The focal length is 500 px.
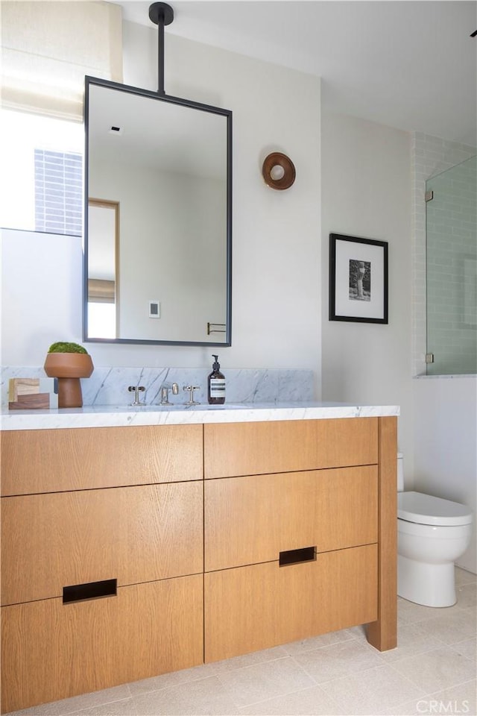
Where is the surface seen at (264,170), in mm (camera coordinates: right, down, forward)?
(121, -883, 2342)

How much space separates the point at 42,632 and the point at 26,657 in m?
0.07

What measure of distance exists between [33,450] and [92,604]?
47cm

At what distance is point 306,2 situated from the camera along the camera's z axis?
80.7 inches

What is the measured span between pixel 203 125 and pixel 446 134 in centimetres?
182

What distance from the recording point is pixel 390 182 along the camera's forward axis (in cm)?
309

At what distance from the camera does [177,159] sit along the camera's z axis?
216cm

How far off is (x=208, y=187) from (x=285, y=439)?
120 cm

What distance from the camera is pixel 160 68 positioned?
211 cm

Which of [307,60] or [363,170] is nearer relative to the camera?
[307,60]

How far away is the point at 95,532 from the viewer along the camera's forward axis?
142 cm

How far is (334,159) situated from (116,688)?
2.73 metres

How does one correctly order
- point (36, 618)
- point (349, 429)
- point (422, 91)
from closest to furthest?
point (36, 618) → point (349, 429) → point (422, 91)

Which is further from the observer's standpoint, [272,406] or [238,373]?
[238,373]

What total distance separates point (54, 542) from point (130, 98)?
1.74 m

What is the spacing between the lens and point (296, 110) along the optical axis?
8.06 ft

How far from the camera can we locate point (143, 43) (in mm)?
2127

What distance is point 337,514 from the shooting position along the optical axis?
1764 mm

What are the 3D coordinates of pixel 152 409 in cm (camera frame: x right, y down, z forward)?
(-29, 17, 169)

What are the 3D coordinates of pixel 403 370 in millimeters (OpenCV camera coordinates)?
(1025, 76, 3084)

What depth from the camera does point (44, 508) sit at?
137 cm

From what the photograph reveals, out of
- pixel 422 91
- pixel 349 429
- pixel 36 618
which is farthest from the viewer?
pixel 422 91

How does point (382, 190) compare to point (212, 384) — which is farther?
point (382, 190)
